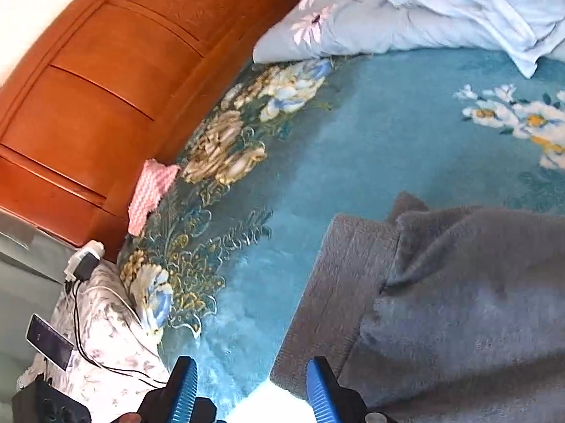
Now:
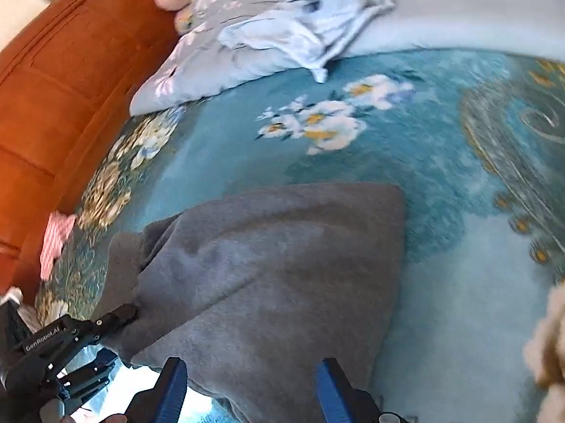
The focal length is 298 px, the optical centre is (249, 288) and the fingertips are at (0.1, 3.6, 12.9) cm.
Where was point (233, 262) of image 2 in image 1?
[545, 320]
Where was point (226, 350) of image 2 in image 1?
out of view
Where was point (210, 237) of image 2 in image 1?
[516, 273]
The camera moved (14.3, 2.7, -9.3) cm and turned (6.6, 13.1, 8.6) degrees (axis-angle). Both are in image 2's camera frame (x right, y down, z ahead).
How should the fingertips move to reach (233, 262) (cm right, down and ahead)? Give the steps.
Same point in image 1: (545, 320)
Lens distortion: too large to triangulate
Estimated depth ≈ 21.4 cm
Right of the camera = (x - centre x) × depth / focal length = (233 - 249) × 21.4 / 298 = -1.1 cm
Down from the camera = (y - centre y) × depth / focal length = (262 - 288) × 21.4 / 298 = -1.9 cm
From the fingertips = (right, down, depth) - fingertips = (-1.1, -1.9, 21.4) - (0.1, 3.6, 12.9) = (-1.2, -5.5, 8.5) cm
Between the fingers? no
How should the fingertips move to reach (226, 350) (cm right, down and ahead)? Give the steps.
Same point in image 1: out of view, so can't triangulate
Estimated depth ≈ 19.0 cm
Right of the camera = (x - centre x) × depth / focal length = (226 - 249) × 19.0 / 298 = -1.5 cm
Down from the camera = (y - centre y) × depth / focal length = (350 - 288) × 19.0 / 298 = 4.0 cm
From the fingertips = (right, down, depth) - fingertips = (-1.5, 4.0, 19.0) - (0.1, 3.6, 12.9) = (-1.6, 0.4, 6.1) cm
Between the fingers? no
